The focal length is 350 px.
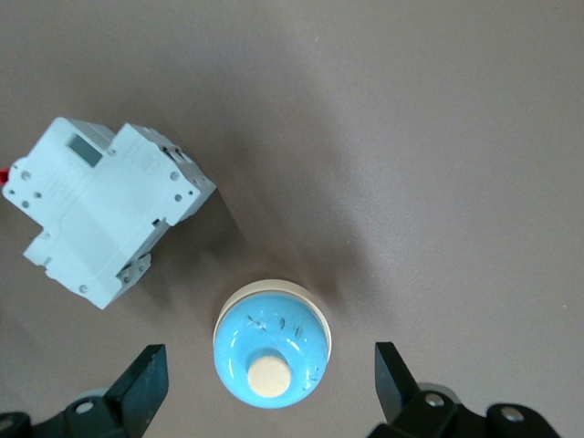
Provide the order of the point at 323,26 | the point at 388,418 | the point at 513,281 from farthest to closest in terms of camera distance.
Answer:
the point at 513,281, the point at 323,26, the point at 388,418

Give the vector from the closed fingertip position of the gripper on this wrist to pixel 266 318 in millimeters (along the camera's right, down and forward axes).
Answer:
(-2, -13, 4)

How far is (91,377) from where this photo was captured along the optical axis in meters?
0.20

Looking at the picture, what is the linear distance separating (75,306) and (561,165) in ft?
0.90

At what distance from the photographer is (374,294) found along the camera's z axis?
0.644 feet

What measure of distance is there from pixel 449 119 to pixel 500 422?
0.462 feet

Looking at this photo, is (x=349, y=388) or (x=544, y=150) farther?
(x=349, y=388)

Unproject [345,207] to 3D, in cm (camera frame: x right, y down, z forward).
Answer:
(2.7, -0.7, 18.8)

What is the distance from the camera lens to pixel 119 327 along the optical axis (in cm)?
19.8

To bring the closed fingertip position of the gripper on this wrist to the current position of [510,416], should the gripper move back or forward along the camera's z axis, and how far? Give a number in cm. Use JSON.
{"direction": "back", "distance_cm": 7.0}

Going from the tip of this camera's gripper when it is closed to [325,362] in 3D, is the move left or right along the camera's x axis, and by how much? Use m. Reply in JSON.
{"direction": "right", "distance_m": 0.026}

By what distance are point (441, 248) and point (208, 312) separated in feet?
0.44

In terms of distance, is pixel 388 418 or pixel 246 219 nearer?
pixel 388 418

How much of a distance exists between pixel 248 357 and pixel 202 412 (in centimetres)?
7.4

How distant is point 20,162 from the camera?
0.490ft

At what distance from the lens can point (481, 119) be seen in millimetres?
182

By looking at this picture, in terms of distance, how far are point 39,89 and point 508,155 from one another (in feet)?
0.80

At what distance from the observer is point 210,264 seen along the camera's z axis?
0.632 ft

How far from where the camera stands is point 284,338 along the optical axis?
163mm

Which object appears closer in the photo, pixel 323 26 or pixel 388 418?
pixel 388 418

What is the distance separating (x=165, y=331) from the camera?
0.20m

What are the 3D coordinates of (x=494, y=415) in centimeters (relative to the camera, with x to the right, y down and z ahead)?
(5.4, 5.3, 9.5)

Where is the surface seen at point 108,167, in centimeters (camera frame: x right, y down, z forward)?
(-7.9, -2.3, 15.0)

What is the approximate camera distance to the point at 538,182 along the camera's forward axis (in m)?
0.19

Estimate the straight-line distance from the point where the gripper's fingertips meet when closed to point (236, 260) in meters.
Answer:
0.05

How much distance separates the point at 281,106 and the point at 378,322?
129 millimetres

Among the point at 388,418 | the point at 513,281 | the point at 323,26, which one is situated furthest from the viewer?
the point at 513,281
